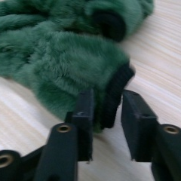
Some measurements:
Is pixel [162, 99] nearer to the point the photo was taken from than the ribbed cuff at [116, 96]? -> Nope
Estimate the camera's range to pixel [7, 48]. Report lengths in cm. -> Estimated at 15.0cm.
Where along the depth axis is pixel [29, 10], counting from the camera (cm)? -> Around 18.0cm.
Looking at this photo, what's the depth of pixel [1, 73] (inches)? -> It's 6.1in away.
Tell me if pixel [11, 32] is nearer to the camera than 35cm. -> Yep
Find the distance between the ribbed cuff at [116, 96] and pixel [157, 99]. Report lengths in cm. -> It's about 7.3cm.
